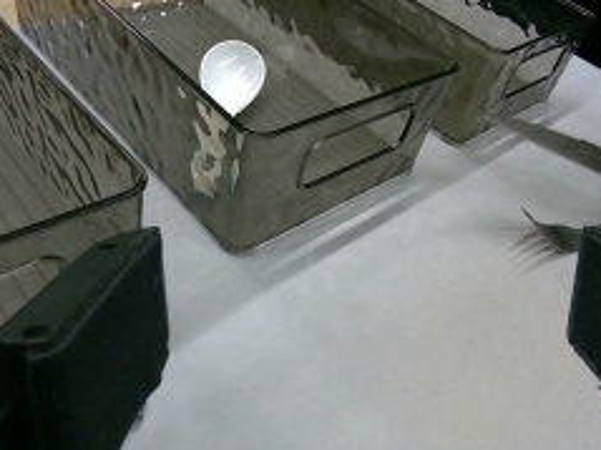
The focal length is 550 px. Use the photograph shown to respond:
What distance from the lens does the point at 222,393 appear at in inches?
8.87

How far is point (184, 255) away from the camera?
273 millimetres

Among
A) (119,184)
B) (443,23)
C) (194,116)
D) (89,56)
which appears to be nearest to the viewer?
(119,184)

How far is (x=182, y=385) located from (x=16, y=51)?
0.163m

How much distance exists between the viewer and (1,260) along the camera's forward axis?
169 mm

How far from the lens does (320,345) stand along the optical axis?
250mm

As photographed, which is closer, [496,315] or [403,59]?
[496,315]

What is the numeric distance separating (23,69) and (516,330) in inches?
10.51

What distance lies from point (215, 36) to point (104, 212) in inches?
11.13

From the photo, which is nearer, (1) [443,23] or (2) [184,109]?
(2) [184,109]

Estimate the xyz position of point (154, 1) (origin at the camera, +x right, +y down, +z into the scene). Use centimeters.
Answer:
(-11.7, -18.1, 44.4)

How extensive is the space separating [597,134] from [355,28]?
233 mm

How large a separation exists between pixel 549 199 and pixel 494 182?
40 millimetres

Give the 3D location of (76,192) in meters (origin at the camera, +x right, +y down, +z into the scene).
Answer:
(-0.104, -0.015, 0.258)

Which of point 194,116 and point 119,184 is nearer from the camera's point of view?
point 119,184

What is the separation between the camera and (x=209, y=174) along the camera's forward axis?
0.259 meters

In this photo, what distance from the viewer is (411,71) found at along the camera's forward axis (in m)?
0.333

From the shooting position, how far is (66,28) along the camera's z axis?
322mm

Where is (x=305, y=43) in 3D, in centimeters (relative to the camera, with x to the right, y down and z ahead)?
(0.4, -13.1, 39.4)

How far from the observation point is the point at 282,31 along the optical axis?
1.336 ft

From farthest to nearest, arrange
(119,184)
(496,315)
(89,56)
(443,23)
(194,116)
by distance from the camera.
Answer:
(443,23) > (89,56) > (496,315) > (194,116) > (119,184)

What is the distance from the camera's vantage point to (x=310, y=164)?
33.6cm

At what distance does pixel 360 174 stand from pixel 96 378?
9.71 inches
